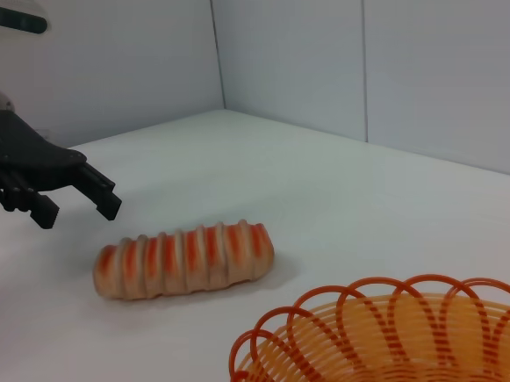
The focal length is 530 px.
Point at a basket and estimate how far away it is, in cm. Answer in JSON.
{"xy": [405, 335], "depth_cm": 30.7}
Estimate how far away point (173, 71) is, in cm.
99.7
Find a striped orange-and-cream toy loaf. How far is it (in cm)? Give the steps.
Pixel: (212, 258)
Edges: (93, 275), (272, 247)
Size in the image = √((272 − 93)² + (275 − 247)²) = 181 px
True size ≈ 14.4 cm
Distance = focal length × true size ÷ size in the image = 530 × 14.4 ÷ 181 = 42.2 cm
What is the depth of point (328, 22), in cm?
72.8
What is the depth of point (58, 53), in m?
0.886
